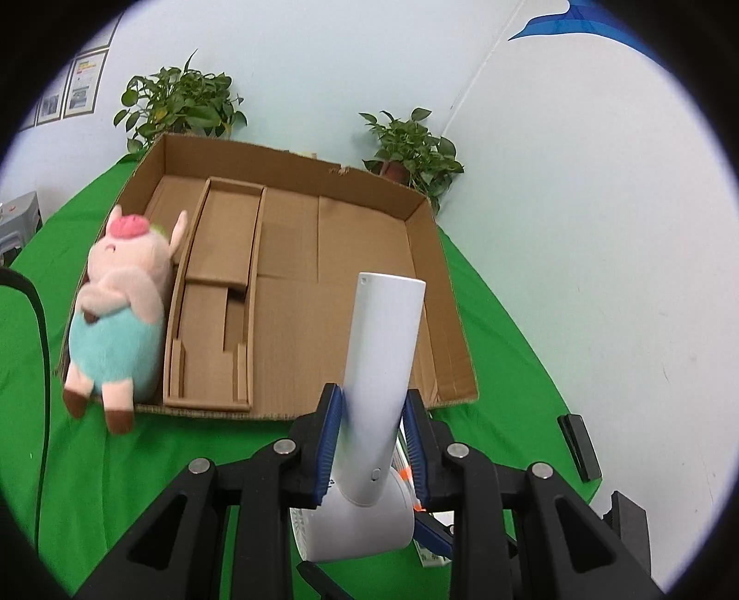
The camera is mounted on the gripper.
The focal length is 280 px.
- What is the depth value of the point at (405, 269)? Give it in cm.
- Around 46 centimeters.
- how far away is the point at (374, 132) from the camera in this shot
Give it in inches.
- Its depth is about 40 inches.
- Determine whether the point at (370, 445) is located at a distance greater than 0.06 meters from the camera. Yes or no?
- Yes.
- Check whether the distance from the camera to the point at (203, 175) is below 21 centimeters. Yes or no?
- No.
